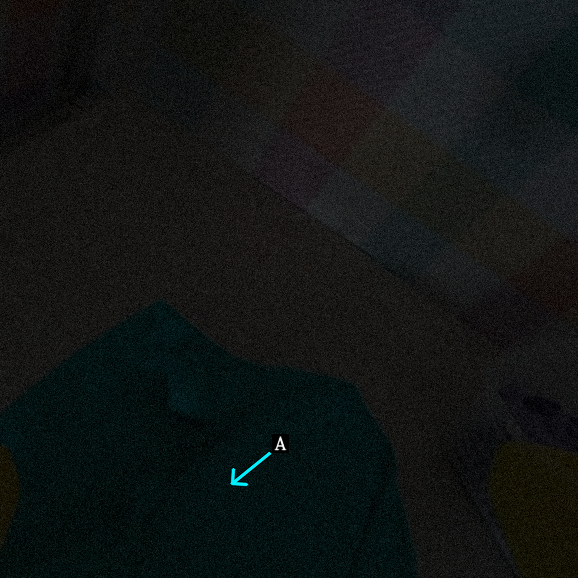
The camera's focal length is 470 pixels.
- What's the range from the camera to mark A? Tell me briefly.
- The depth of mark A is 11.7 inches.
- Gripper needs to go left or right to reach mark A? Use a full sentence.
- Relative to the gripper, mark A is on the left.
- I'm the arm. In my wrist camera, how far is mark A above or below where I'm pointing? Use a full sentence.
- The vertical component of mark A's offset from the gripper axis, in the wrist image, is 6.6 inches down.
